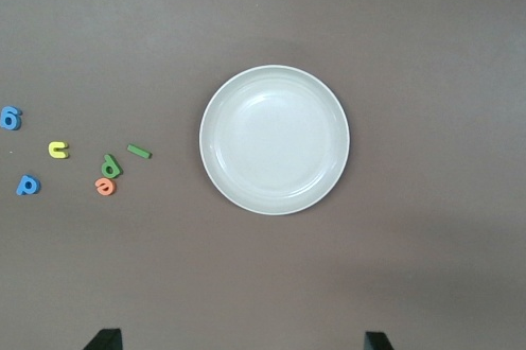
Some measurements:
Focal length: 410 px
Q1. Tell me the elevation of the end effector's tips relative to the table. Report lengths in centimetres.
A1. around 42 cm

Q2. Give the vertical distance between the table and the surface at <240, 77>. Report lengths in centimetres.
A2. around 2 cm

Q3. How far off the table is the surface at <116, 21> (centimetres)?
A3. around 0 cm

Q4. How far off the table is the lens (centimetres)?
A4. around 57 cm

